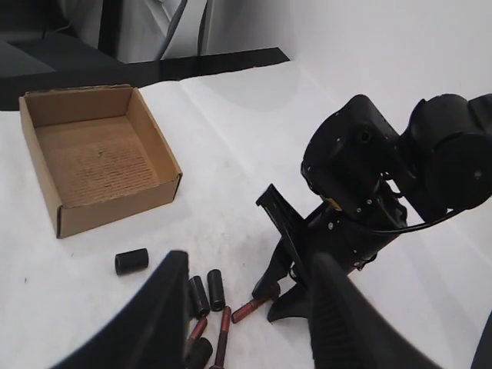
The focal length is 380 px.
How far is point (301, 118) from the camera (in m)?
0.627
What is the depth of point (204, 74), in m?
0.625
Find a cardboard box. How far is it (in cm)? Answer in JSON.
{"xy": [106, 167], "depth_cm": 41.5}
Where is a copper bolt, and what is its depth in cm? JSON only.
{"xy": [226, 315], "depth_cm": 35.5}
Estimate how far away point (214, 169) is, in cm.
47.6
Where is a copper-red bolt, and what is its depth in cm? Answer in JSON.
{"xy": [244, 310], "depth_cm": 36.3}
